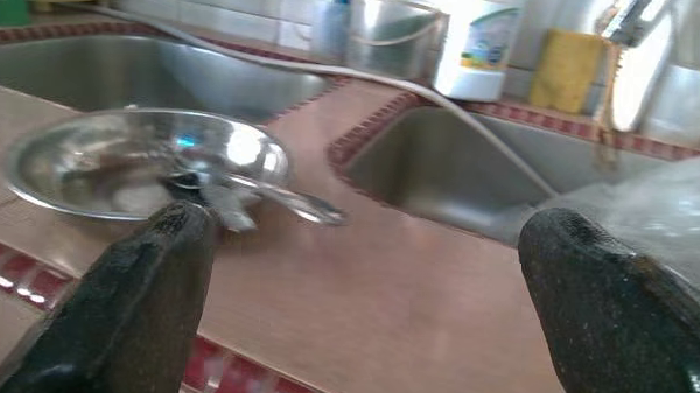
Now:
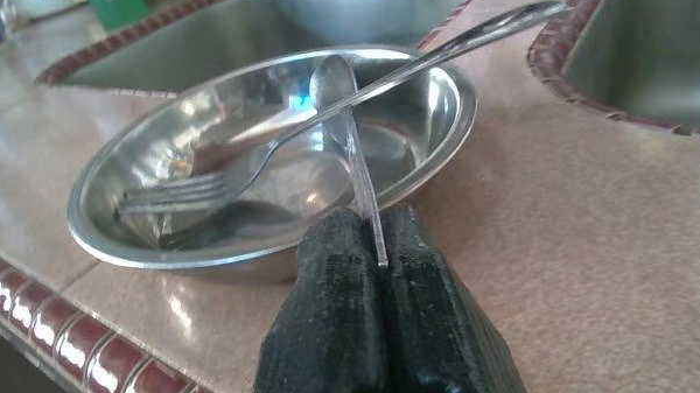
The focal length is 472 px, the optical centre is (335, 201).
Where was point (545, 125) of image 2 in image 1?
[322, 188]
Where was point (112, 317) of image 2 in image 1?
[13, 241]
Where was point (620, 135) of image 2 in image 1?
[357, 202]
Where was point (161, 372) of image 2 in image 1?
[54, 273]
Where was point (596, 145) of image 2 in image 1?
[344, 204]
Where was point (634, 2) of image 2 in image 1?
[412, 136]
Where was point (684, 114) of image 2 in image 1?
[434, 218]
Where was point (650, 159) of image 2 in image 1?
[366, 215]
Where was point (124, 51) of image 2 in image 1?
out of view
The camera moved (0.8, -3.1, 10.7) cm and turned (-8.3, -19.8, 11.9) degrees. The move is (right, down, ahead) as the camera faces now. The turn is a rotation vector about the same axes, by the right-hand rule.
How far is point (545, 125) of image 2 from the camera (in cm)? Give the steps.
Match in image 1: (322, 188)
Lens distortion: small
With the camera's turn undone = (322, 188) rotated by (8.3, 19.8, -11.9) degrees = (480, 102)
Disparity in x = 480 − 545 = -65 px
Pixels from centre = 480 − 335 = 145 px
Depth = (focal length × move right − pixels from centre × move ahead) / disparity = (472 × 0.8 − 145 × 10.7) / (-65) = (377.6 − 1551.5) / (-65) = -1173.9 / (-65) = 18.1 cm
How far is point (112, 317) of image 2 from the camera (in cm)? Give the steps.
Match in image 1: (13, 241)
Lens distortion: small
With the camera's turn undone = (13, 241) rotated by (8.3, 19.8, -11.9) degrees = (220, 212)
Disparity in x = 220 − 112 = 108 px
Pixels from centre = 220 − 335 = -115 px
Depth = (focal length × move right − pixels from centre × move ahead) / disparity = (472 × 0.8 − (-115) × 10.7) / 108 = (377.6 − (-1230.5)) / 108 = 1608.1 / 108 = 14.9 cm
